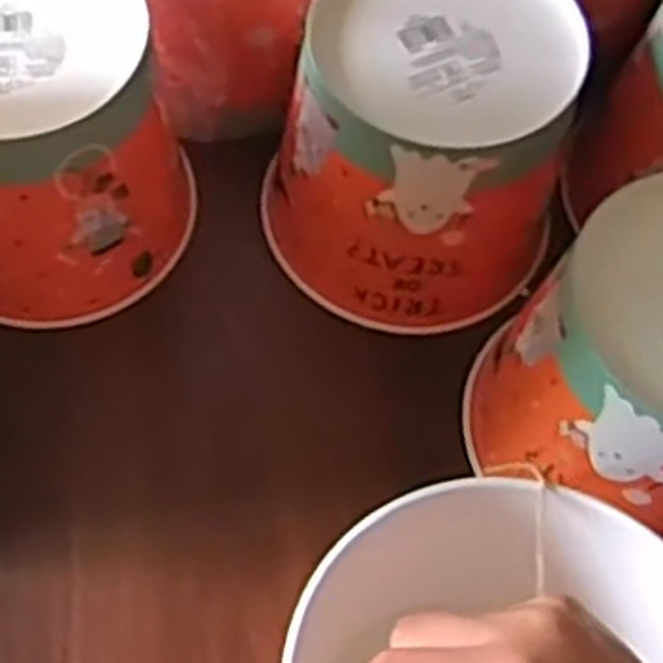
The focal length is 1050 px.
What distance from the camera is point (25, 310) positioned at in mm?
559

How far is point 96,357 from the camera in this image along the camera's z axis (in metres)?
0.557

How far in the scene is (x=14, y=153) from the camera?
0.473m

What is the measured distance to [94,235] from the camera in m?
0.531

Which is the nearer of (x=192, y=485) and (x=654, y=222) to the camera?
(x=654, y=222)

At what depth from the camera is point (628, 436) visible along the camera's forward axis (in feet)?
1.460

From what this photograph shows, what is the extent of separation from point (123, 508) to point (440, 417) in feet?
0.572

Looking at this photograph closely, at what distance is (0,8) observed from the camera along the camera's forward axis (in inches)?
20.12

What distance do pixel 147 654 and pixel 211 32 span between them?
1.037ft

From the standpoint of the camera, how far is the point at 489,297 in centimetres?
57.7

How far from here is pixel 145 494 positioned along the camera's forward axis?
529 millimetres

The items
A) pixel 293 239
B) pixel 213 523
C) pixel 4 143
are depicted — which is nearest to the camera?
pixel 4 143

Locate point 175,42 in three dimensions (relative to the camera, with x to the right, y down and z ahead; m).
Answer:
(-0.083, -0.151, 0.563)

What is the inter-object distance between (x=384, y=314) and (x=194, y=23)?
0.593 ft

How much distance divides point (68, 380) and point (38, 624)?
13.0 centimetres

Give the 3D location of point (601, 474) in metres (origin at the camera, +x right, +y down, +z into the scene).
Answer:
(0.118, 0.063, 0.466)

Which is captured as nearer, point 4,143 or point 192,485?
point 4,143

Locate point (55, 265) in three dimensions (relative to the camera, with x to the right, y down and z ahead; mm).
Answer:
(-142, -34, 536)

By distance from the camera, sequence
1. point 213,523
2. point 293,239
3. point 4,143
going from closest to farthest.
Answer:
point 4,143 < point 213,523 < point 293,239

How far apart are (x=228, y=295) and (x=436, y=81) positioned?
0.164 meters

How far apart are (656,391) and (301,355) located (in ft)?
0.674

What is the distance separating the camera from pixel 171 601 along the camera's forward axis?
50.3 cm

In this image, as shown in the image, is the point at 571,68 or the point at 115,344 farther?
the point at 115,344
